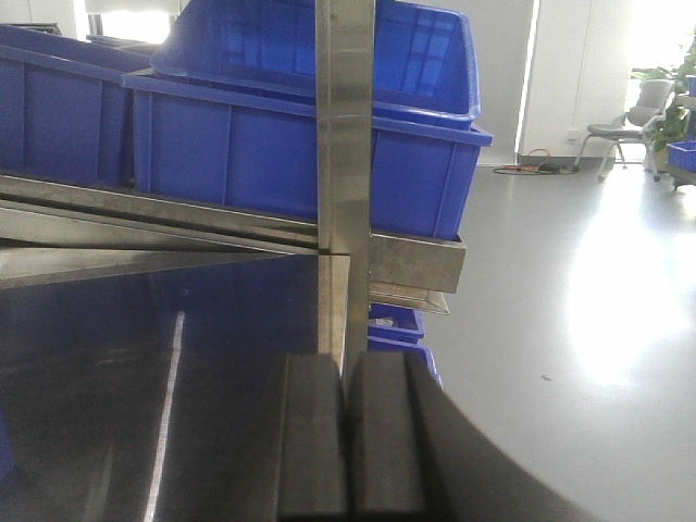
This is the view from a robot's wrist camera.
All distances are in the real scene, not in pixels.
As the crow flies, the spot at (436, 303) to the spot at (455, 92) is 13.5 in.
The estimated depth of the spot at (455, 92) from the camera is 33.6 in.
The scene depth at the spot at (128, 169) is 31.4 in.
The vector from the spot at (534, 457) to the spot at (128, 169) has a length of 46.2 in.
